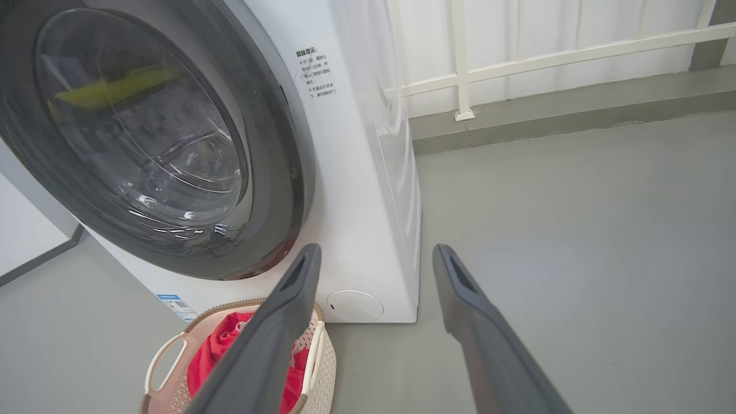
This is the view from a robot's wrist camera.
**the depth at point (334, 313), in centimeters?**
Estimated at 51.8 cm.

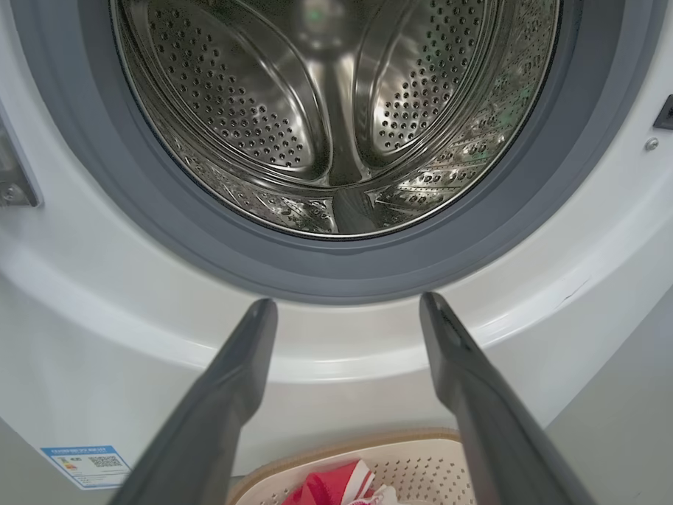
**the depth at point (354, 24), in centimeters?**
Estimated at 41.9 cm.

